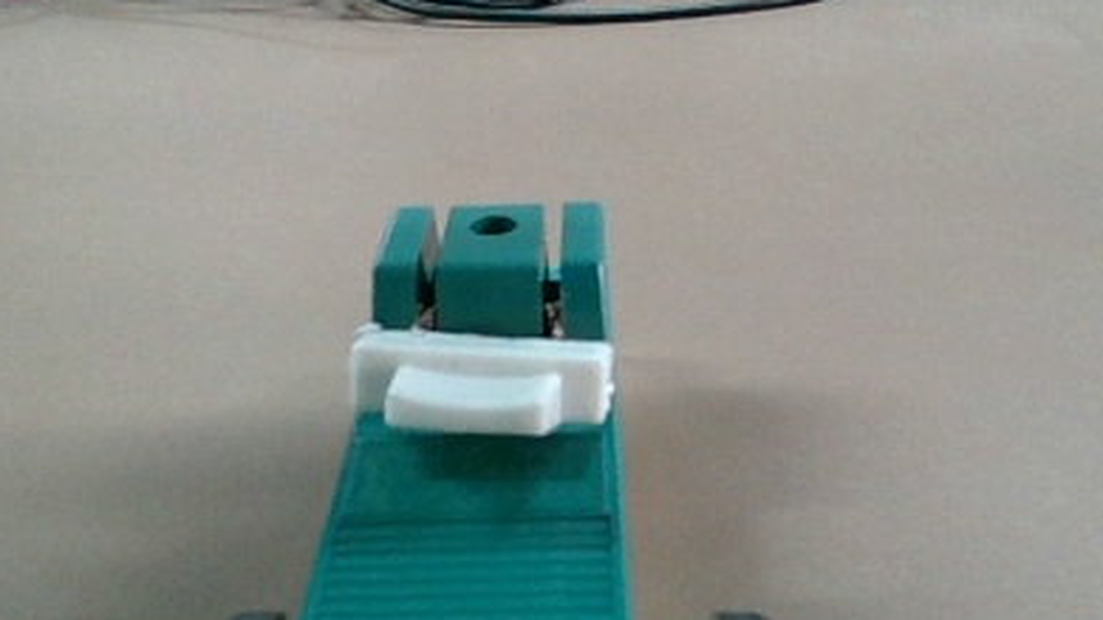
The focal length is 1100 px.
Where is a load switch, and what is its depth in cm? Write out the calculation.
Pixel: (470, 559)
Edges: (324, 524), (623, 511)
Size in pixels = √((623 - 324)² + (524 - 511)²) = 299 px
True size ≈ 4.2 cm
Distance = focal length · true size / size in pixels = 1100 · 4.2 / 299 = 15.5 cm
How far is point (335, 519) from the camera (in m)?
0.154
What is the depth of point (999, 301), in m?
0.270
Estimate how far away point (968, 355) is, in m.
0.249
